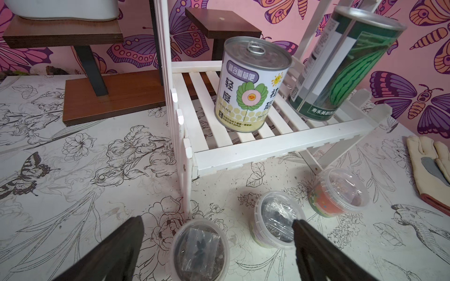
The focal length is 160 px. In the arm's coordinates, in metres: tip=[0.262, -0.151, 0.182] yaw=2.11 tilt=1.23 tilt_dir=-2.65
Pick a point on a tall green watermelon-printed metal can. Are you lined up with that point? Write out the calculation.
Tall green watermelon-printed metal can: pixel (360, 33)
Where the gripper would land if lowered straight down: (203, 258)
Offset right in the picture: about 0.141 m
Offset up in the picture: about 0.159 m
Picture right, in the arm's axes = (cos(yaw), sin(yaw)) = (cos(2.11), sin(2.11)) = (-0.513, 0.858)
Picture up, in the arm's axes = (-sin(yaw), cos(yaw)) = (-0.858, -0.513)
Move = offset right * picture right + offset up * picture up = 0.141 * (-0.513, 0.858) + 0.159 * (-0.858, -0.513) = (-0.209, 0.039) m
Target = tip + move = (0.262, -0.151) + (-0.209, 0.039) = (0.053, -0.112) m
Distance to move = sqrt((-0.209)^2 + 0.039^2) = 0.213 m
Lined up (within 0.02 m)? 0.213 >= 0.02, so no
